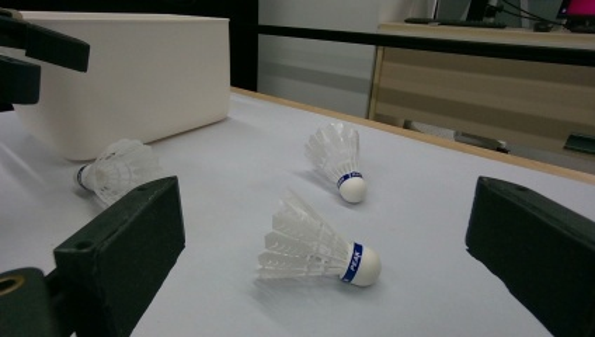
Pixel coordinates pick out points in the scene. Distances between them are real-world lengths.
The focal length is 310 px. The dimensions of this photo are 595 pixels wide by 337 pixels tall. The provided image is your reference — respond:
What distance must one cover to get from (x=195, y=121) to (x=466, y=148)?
397mm

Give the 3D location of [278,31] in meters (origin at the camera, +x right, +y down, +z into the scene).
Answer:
(-0.082, -0.610, 1.359)

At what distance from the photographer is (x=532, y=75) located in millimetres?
1149

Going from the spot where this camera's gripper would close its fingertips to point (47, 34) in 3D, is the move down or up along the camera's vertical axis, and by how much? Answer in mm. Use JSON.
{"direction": "up", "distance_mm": 109}

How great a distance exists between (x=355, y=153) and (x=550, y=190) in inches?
8.61

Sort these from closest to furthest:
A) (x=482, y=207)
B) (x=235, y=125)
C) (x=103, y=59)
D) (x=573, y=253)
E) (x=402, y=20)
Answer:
(x=573, y=253) < (x=482, y=207) < (x=103, y=59) < (x=235, y=125) < (x=402, y=20)

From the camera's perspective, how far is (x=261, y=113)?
0.53 metres

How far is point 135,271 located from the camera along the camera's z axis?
0.07m

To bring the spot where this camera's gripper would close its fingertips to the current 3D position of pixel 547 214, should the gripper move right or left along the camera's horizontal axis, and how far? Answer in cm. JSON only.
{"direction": "right", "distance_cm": 4.7}

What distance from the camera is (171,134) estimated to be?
0.41m

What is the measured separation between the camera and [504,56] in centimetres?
90.3

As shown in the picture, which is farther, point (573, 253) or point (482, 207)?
point (482, 207)

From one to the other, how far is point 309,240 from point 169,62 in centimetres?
29.9

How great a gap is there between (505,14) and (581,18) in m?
0.45

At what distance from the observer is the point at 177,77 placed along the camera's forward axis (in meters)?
0.39

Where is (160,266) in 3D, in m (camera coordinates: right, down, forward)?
(-0.036, 0.026, 0.080)

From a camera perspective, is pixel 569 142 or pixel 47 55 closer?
pixel 47 55

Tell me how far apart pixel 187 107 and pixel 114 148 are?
0.561 feet

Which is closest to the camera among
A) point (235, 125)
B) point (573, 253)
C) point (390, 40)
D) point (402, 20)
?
point (573, 253)

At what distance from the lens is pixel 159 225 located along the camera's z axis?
8.0 centimetres

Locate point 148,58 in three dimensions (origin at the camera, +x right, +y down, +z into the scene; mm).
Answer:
(-171, -126, 349)

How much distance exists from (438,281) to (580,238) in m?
0.17

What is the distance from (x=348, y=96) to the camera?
1.59 metres

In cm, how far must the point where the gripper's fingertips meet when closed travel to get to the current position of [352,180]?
17.4

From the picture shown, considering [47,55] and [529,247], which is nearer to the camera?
[529,247]

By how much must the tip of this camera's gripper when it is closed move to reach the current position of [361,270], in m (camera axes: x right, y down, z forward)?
(0.032, 0.058, 0.080)

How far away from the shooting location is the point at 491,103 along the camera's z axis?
1258mm
